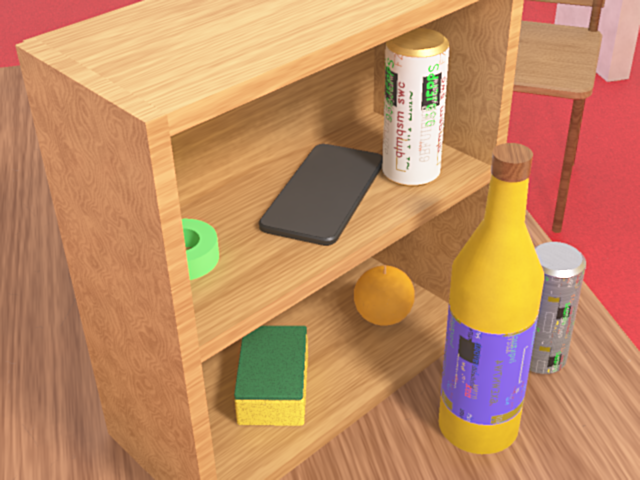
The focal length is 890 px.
measured depth of the sponge at (272, 376): 0.833 m
the phone at (322, 195) / the sponge at (272, 376) distance: 0.179 m
farthest of the can at (556, 305) and the bottle at (492, 315): the can
closer: point (630, 270) or point (118, 325): point (118, 325)
the phone at (322, 195) z-depth: 0.789 m
camera distance difference point (92, 409) vs point (246, 292): 0.183 m
point (554, 68) or point (493, 209) in front: point (493, 209)
